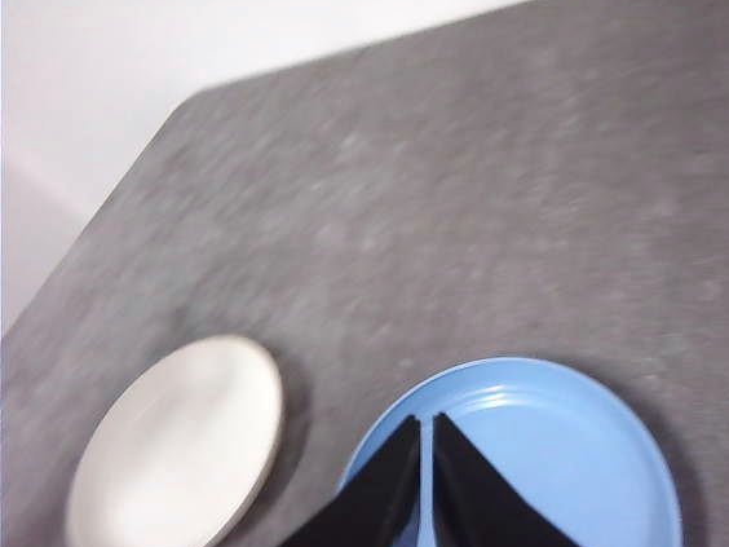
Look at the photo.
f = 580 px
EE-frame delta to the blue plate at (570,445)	Right by 85 mm / down by 133 mm / forward by 181 mm.
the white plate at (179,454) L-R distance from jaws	Left by 200 mm.
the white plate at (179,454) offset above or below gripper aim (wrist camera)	Down by 222 mm.
